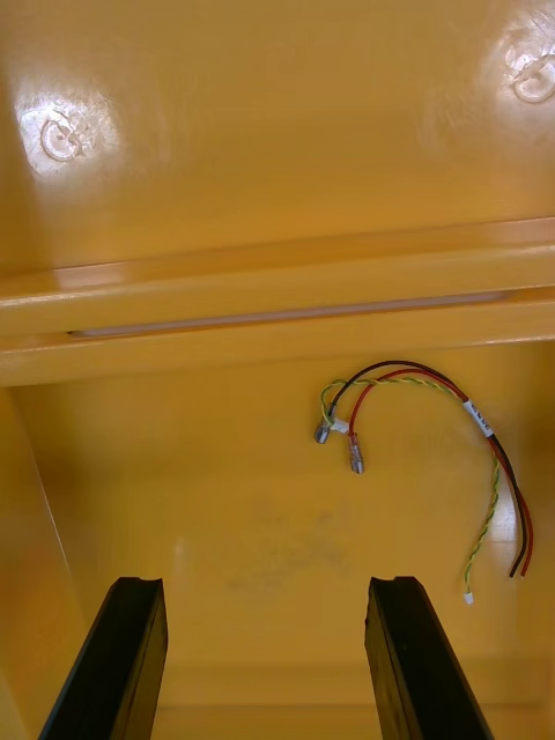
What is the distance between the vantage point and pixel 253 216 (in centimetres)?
21.1

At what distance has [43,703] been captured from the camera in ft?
0.835

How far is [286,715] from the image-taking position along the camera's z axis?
310 millimetres

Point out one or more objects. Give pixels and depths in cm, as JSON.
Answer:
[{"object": "bin", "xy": [279, 140], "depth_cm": 20.0}]

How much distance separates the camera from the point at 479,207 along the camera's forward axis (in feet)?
0.669

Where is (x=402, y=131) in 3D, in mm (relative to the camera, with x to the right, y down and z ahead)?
(59, -103, 196)

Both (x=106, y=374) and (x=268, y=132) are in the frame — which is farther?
(x=268, y=132)

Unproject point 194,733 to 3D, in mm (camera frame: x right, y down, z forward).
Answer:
(-50, 252, 311)

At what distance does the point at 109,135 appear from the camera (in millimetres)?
204

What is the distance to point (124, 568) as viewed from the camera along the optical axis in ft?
0.925

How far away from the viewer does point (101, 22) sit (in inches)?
7.47

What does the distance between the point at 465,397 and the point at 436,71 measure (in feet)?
0.487

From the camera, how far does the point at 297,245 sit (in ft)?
0.679

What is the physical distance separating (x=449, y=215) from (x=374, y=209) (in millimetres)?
34

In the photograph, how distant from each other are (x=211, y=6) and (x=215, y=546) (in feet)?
0.885

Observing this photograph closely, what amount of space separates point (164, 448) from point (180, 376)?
4.4 cm

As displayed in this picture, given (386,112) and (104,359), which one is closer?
(104,359)

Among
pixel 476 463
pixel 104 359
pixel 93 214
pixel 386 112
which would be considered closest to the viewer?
pixel 104 359
